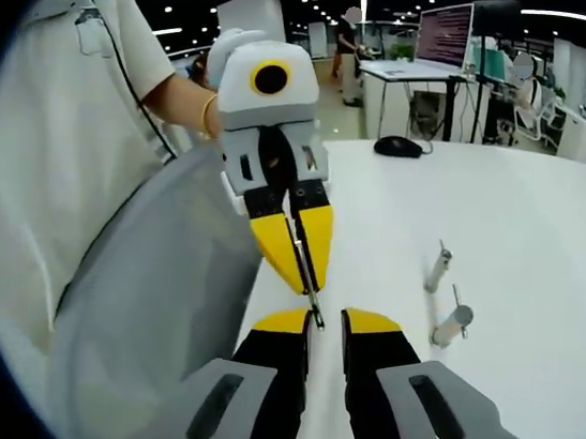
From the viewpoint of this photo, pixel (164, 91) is 10.9 inches away.
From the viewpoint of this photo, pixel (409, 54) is 79.1 inches away.
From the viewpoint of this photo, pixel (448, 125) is 26.5 inches away.
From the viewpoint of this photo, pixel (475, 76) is 44.1 inches away.
